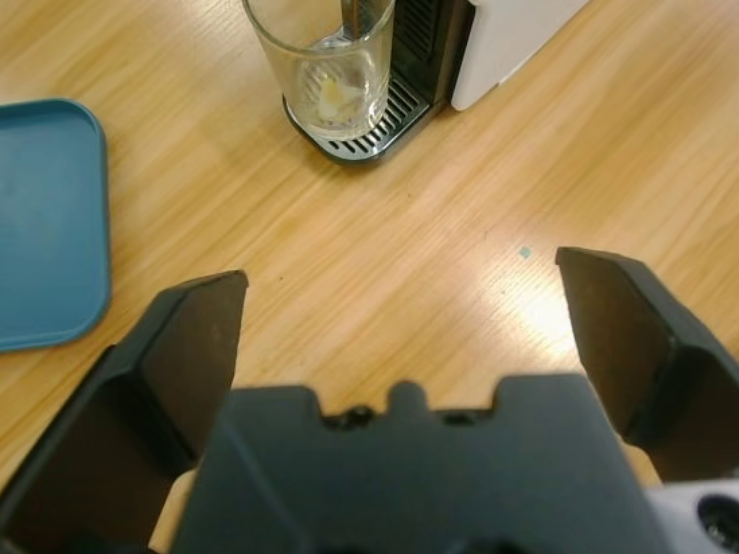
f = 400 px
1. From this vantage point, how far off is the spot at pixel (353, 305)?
The camera is separated from the spot at pixel (353, 305) by 28 centimeters.
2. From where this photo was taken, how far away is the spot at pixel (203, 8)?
The range from the camera to the spot at pixel (203, 8) is 32 centimeters.
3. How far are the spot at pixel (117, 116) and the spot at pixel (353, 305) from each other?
The distance of the spot at pixel (117, 116) from the spot at pixel (353, 305) is about 22 centimeters.
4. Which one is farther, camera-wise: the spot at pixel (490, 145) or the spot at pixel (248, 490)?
Of the spot at pixel (490, 145) and the spot at pixel (248, 490), the more distant from the viewpoint is the spot at pixel (490, 145).
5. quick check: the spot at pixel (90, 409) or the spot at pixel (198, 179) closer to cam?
Out of the spot at pixel (90, 409) and the spot at pixel (198, 179), closest to the camera is the spot at pixel (90, 409).
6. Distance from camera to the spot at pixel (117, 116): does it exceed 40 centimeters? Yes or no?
No.
